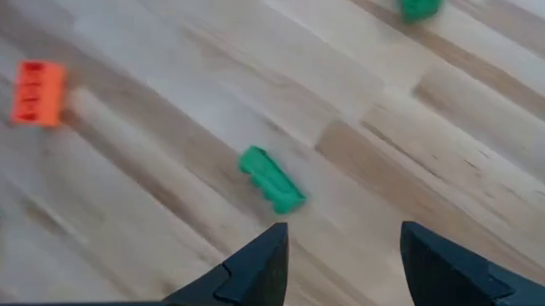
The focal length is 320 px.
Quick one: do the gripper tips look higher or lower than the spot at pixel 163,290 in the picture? higher
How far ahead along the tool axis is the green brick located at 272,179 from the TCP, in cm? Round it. about 17 cm
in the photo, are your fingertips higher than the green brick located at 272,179 no
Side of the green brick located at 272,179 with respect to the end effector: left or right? left
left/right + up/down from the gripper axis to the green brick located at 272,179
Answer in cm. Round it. left 5 cm; down 4 cm
